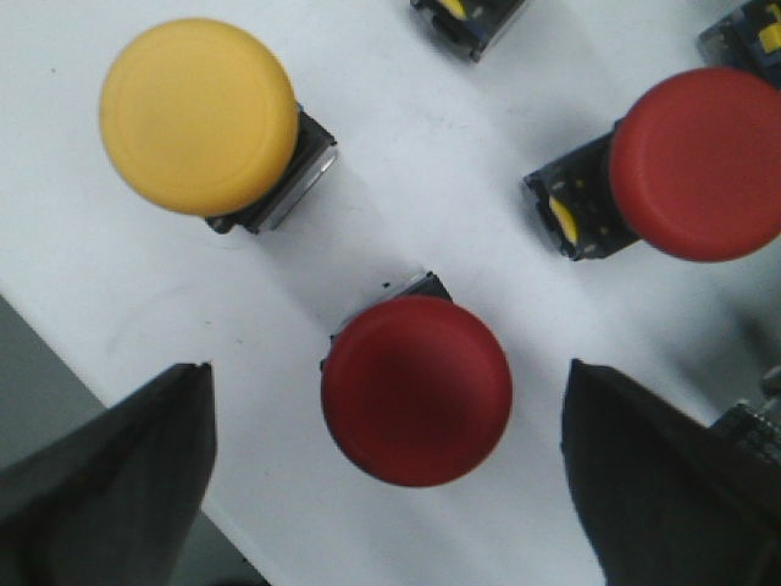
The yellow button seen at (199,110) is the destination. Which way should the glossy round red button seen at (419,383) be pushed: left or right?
Left.
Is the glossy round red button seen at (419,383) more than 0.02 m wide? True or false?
True.
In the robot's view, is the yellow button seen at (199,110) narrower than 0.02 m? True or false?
False.
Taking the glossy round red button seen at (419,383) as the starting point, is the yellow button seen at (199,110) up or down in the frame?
Up.
